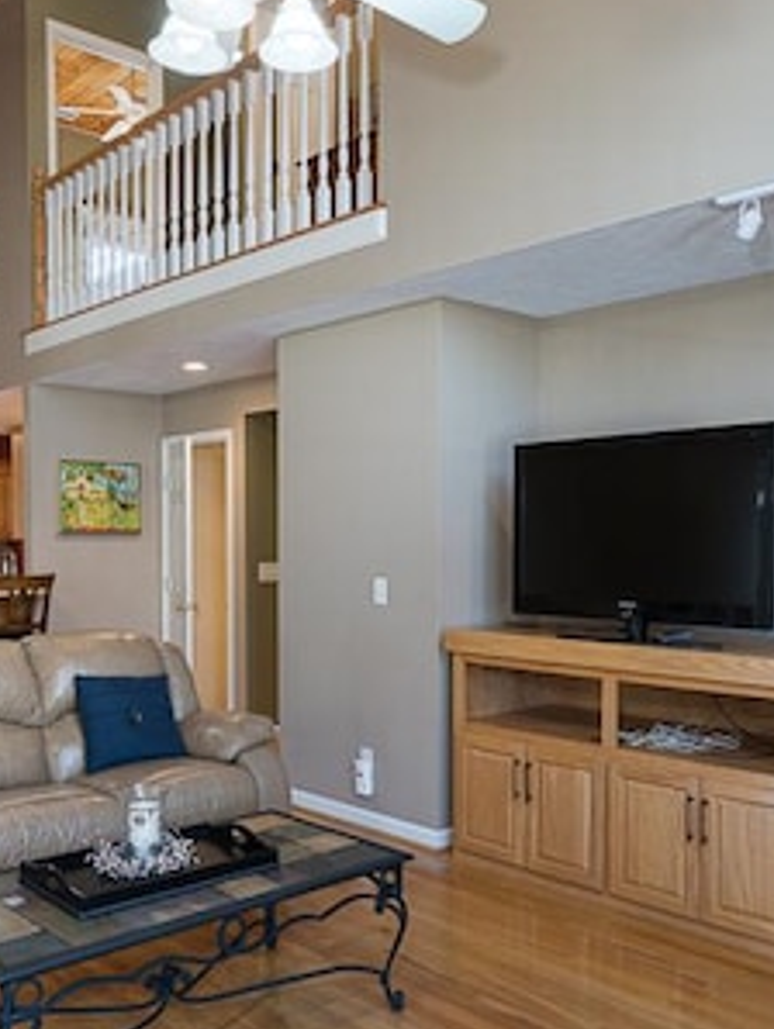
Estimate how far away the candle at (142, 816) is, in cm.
285.7
